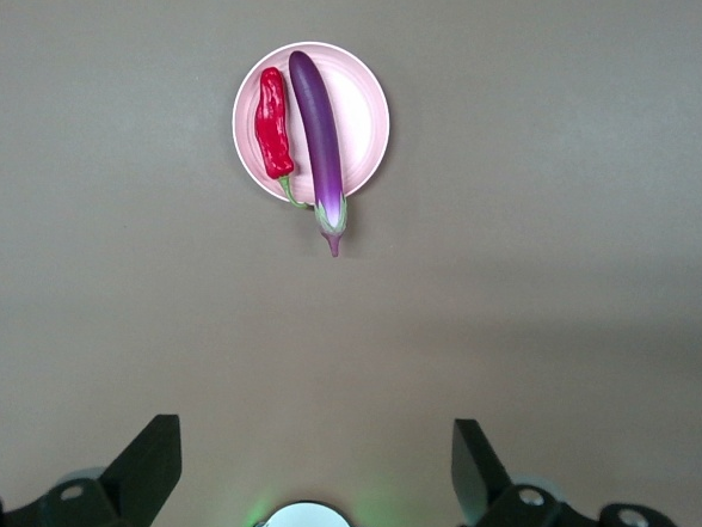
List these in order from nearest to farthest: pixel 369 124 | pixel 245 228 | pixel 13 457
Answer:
pixel 369 124 < pixel 245 228 < pixel 13 457

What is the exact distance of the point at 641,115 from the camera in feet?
1.941

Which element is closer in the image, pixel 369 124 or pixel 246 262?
pixel 369 124

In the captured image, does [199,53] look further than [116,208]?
No

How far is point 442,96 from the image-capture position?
597 millimetres

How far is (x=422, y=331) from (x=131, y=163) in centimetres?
46.0

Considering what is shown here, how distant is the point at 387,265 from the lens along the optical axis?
0.637 metres

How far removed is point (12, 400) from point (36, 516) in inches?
29.78

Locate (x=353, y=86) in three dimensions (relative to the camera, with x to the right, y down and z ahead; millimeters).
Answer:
(4, -225, 591)

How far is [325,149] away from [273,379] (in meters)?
0.335

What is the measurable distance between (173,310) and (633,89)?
2.225 ft

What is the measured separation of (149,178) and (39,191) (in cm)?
15.9

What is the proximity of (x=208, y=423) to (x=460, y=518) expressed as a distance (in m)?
0.411

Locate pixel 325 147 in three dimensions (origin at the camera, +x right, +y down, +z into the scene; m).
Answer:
(-0.031, -0.139, 0.560)

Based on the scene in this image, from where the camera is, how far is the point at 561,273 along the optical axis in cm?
63.1

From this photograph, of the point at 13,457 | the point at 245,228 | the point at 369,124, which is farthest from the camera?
the point at 13,457

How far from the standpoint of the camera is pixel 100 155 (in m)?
0.623

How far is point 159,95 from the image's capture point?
1.990 ft

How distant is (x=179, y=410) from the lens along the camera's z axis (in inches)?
26.97

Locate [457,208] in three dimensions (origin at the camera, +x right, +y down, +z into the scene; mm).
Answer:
(142, -73, 620)

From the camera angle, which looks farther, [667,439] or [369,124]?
[667,439]

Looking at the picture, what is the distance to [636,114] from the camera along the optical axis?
0.591 m

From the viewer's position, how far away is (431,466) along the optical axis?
0.687m
